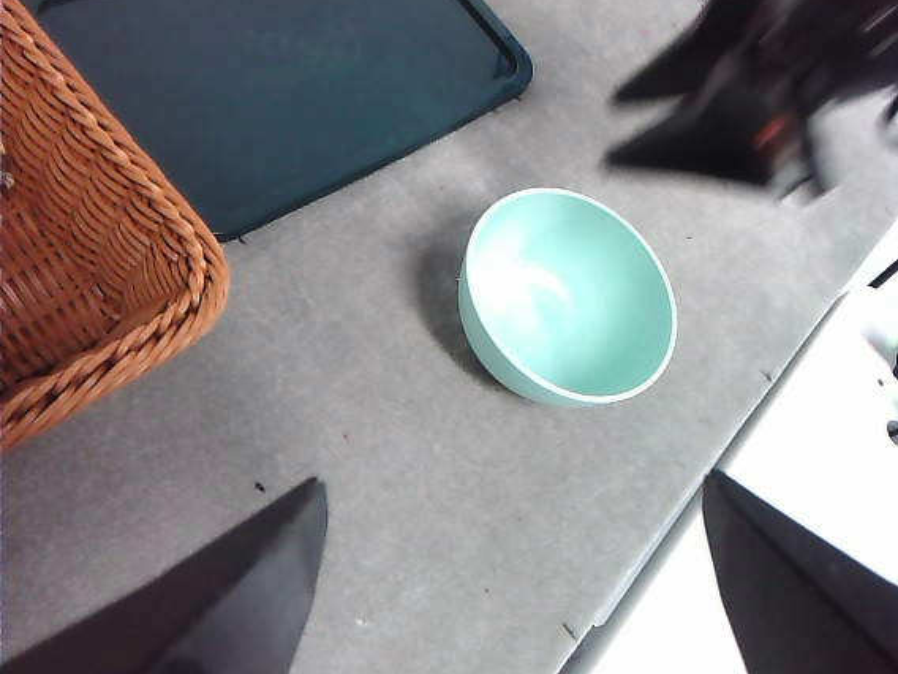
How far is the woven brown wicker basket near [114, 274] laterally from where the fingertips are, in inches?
6.7 inches to the left.
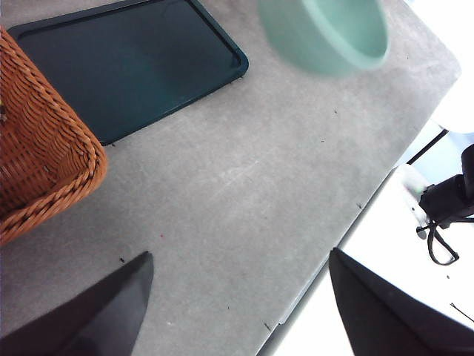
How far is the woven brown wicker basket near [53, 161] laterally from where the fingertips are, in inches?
6.7 inches to the left.
